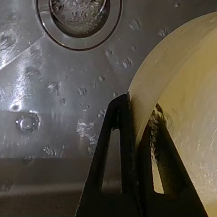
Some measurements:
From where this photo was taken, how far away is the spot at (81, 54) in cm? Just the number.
40.9
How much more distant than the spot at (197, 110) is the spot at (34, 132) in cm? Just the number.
24.4
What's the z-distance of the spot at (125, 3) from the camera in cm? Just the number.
41.4
